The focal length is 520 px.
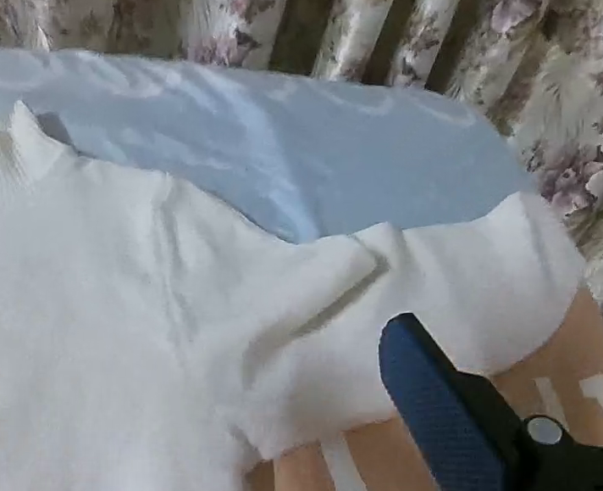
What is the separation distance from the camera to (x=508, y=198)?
396mm

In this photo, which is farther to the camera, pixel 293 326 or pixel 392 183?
pixel 392 183

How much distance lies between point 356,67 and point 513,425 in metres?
0.56

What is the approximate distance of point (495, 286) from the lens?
0.36 meters

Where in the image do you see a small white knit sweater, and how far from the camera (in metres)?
[33,309], 0.236 metres

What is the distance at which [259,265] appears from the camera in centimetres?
30.3

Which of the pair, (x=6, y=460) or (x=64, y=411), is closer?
(x=6, y=460)

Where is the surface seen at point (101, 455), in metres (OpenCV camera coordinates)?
(-0.081, 0.095, 0.205)

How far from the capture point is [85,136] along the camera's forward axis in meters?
0.33

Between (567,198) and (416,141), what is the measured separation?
0.36 m

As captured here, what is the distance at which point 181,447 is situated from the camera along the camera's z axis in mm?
220

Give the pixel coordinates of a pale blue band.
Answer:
(244,141)

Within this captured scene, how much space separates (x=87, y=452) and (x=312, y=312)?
0.14 meters

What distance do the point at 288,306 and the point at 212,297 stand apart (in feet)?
0.14

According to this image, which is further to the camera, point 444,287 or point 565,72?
point 565,72

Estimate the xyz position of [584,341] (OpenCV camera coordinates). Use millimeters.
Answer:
(224, 78, 358)

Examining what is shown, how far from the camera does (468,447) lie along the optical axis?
0.08 meters

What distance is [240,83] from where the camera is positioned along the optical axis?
40.9 centimetres

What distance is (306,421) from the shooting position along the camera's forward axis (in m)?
0.26
